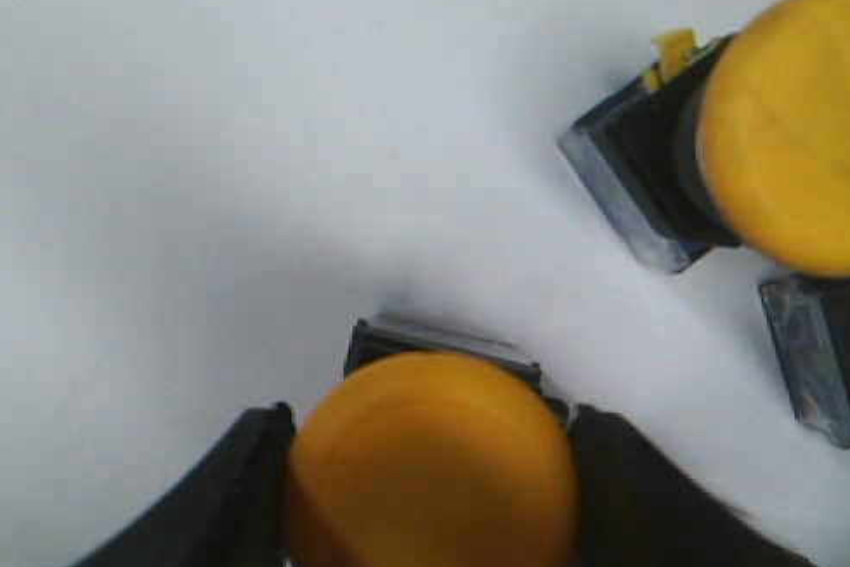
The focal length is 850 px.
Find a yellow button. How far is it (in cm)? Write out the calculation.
Position in the image: (434, 489)
Edges: (287, 506), (576, 506)
Apparent size = 576 - 287 = 289 px
True size: about 3.8 cm
Distance from the camera = focal length * true size / apparent size = 850 * 3.8 / 289 = 11.2 cm
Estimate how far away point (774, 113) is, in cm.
10.8
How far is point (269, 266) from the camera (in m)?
0.177
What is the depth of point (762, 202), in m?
0.109
